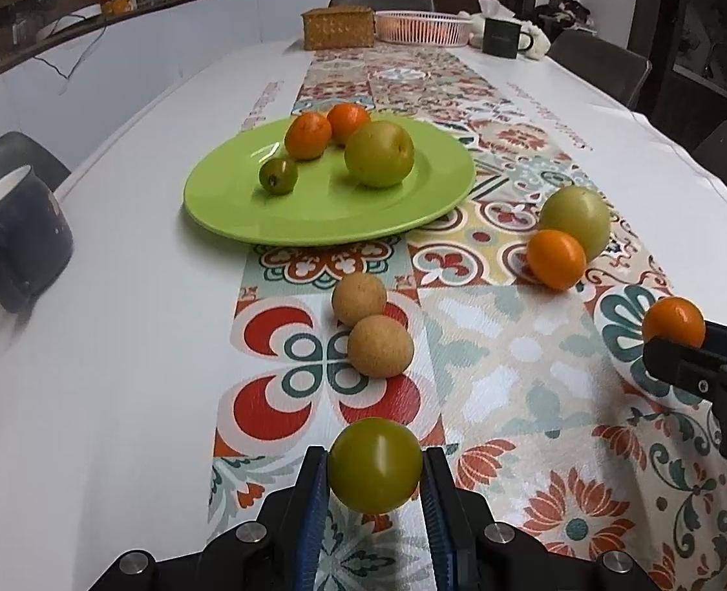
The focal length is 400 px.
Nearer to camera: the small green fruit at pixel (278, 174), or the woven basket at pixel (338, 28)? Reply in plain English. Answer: The small green fruit is closer.
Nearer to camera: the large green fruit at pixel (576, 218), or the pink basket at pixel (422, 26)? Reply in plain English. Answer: The large green fruit is closer.
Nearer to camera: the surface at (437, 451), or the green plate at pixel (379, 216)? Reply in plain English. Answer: The surface at (437, 451) is closer.
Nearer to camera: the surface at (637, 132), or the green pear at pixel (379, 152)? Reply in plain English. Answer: The green pear at pixel (379, 152) is closer.
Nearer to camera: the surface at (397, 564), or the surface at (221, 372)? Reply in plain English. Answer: The surface at (397, 564) is closer.
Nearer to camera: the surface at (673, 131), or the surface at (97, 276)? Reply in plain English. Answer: The surface at (97, 276) is closer.
